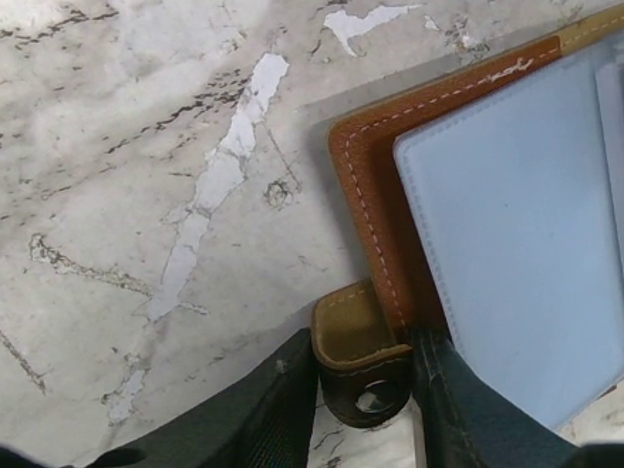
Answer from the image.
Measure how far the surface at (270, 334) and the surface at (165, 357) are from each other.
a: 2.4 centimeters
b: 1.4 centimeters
a
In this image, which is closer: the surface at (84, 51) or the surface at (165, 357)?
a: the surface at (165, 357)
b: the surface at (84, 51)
b
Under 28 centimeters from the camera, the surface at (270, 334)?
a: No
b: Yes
b
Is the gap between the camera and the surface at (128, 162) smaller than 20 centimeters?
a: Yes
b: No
a
